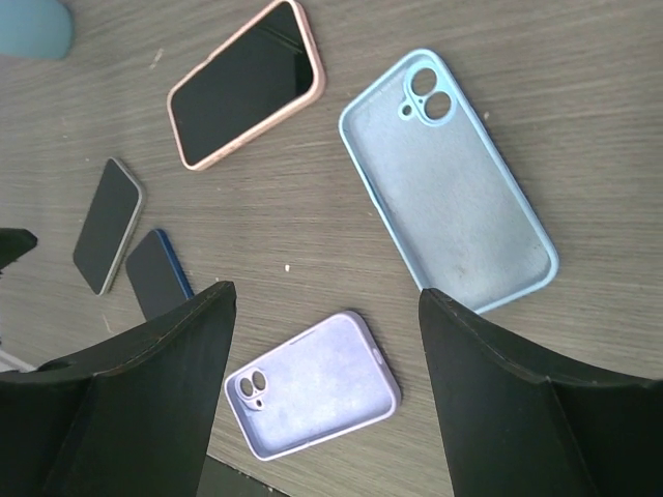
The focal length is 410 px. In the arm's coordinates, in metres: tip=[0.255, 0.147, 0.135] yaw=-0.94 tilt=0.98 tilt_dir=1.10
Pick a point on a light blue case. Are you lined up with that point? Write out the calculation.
Light blue case: at (470, 238)
Where the gripper would land if lowered straight down: (434, 271)
Gap right in the picture ≈ 0.021 m
Gap up in the picture ≈ 0.020 m
Picture right, in the arm's axes = (cos(yaw), sin(yaw)) = (cos(-0.94), sin(-0.94)) = (0.590, -0.808)
Picture up, in the arm's axes = (-sin(yaw), cos(yaw)) = (0.808, 0.590)
Move = gap right × picture right + gap up × picture up = 0.021 × (0.590, -0.808) + 0.020 × (0.808, 0.590) = (0.029, -0.005) m
New position = tip + move = (0.255, 0.147) + (0.029, -0.005) = (0.284, 0.142) m
Distance to move = √(0.029² + (-0.005)²) = 0.029 m
Lined up (within 0.02 m)? 0.029 ≥ 0.02, so no
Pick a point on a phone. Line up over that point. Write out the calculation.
Phone: at (265, 72)
Where the gripper would land if lowered straight down: (434, 271)
Gap right in the picture ≈ -0.122 m
Gap up in the picture ≈ 0.138 m
Picture right, in the arm's axes = (cos(yaw), sin(yaw)) = (cos(-0.94), sin(-0.94)) = (0.590, -0.808)
Picture up, in the arm's axes = (-sin(yaw), cos(yaw)) = (0.808, 0.590)
Move = gap right × picture right + gap up × picture up = -0.122 × (0.590, -0.808) + 0.138 × (0.808, 0.590) = (0.040, 0.180) m
New position = tip + move = (0.255, 0.147) + (0.040, 0.180) = (0.295, 0.327) m
Distance to move = √(0.040² + 0.180²) = 0.184 m
Lined up already (within 0.02 m)? 0.184 ≥ 0.02, so no
